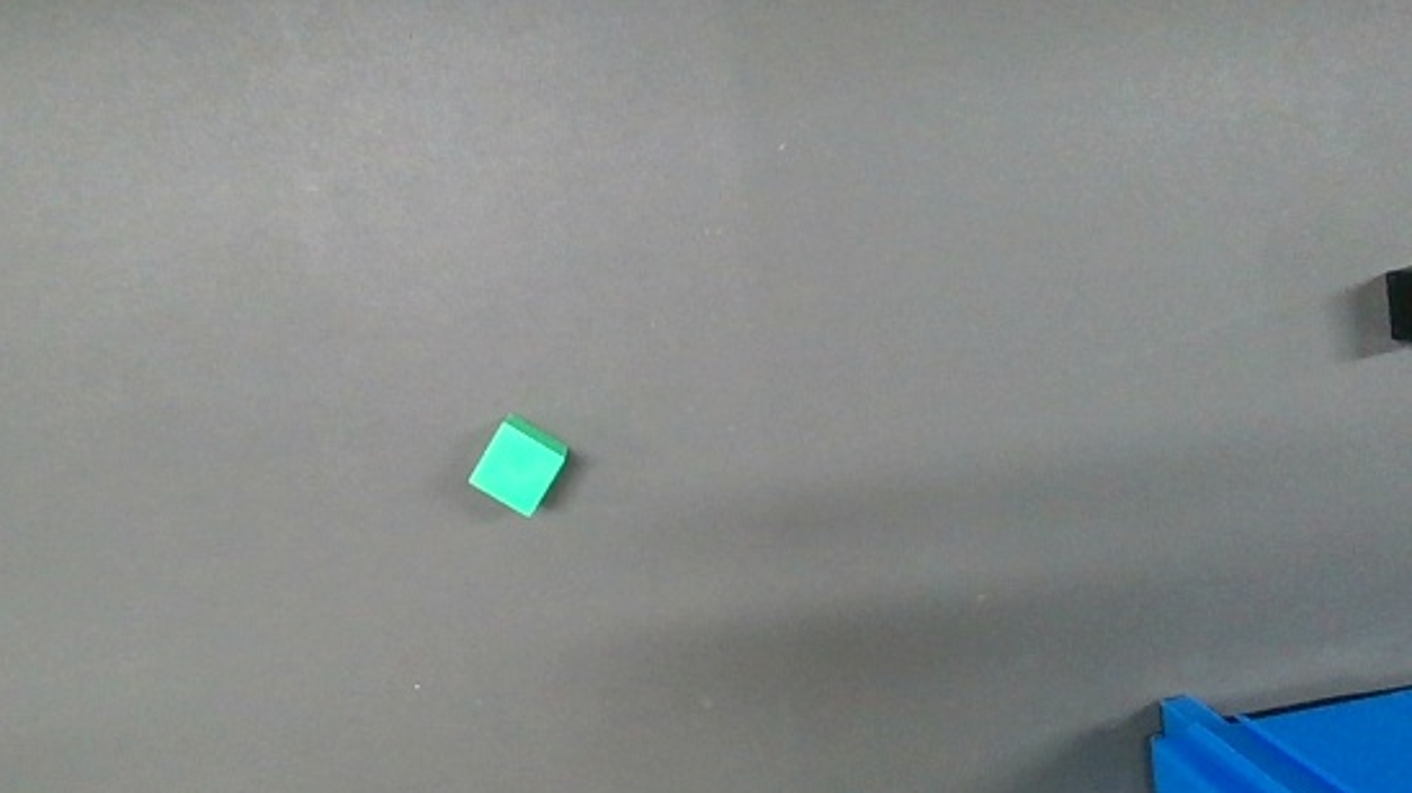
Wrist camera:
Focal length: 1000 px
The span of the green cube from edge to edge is 37 millimeters.
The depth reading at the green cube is 510 millimeters.
